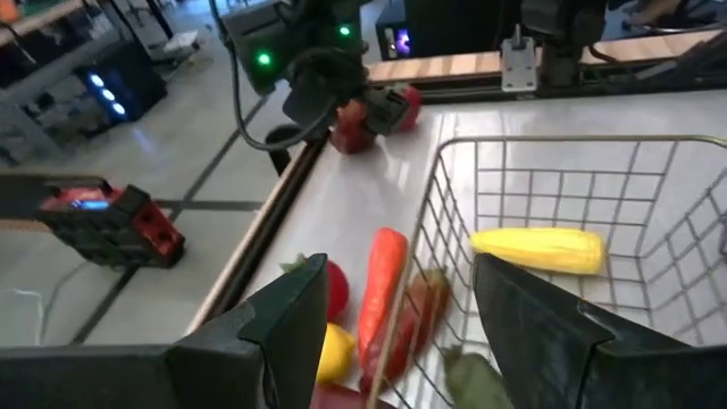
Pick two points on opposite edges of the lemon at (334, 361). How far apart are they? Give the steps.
Physical size ≈ 4.4 cm
Edges: (330, 382), (342, 329)
Apparent size = √((342 - 330)² + (382 - 329)²) = 54 px
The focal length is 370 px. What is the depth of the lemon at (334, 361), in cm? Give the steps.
Distance from the camera = focal length · physical size / apparent size = 370 · 4.4 / 54 = 30.1 cm
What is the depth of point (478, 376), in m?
0.275
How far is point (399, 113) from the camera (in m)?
0.440
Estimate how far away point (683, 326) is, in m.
0.302
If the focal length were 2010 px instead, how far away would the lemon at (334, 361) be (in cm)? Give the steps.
Distance from the camera = focal length · physical size / apparent size = 2010 · 4.4 / 54 = 163.8 cm
